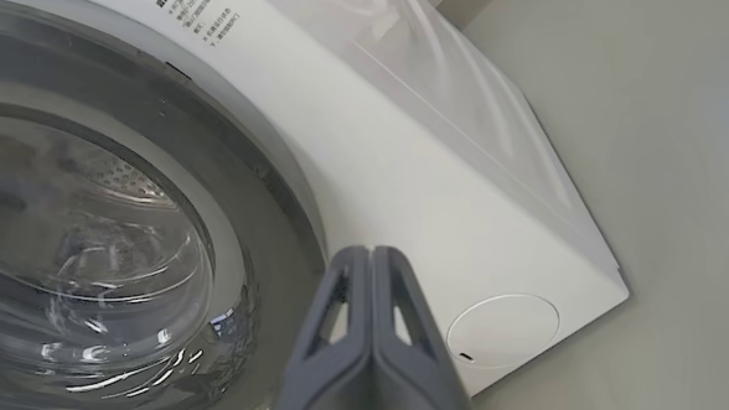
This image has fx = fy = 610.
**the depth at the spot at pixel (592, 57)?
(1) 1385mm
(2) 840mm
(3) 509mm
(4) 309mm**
(2) 840mm

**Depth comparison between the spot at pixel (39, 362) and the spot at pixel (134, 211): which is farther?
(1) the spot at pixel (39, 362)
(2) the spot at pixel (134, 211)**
(1) the spot at pixel (39, 362)

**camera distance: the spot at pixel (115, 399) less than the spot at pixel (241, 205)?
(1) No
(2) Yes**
(1) No

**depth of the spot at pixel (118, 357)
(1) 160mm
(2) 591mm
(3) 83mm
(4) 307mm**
(2) 591mm

